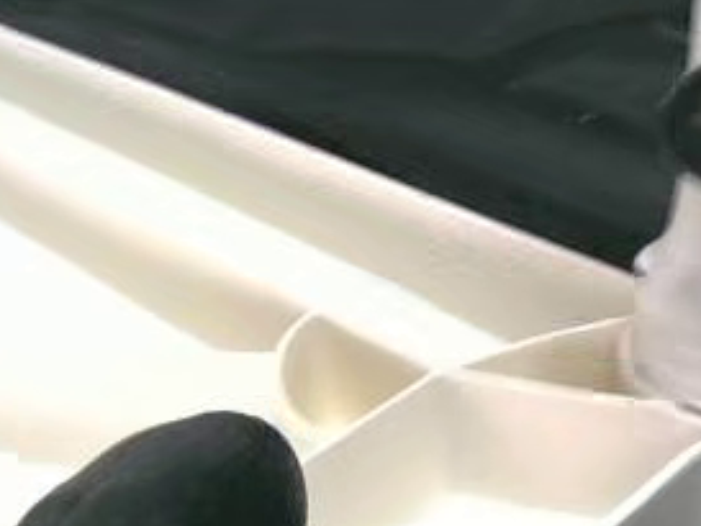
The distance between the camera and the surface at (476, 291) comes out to 242 millimeters.
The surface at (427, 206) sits 253 millimeters from the camera.
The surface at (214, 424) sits 94 millimeters from the camera.
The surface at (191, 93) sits 386 millimeters from the camera.
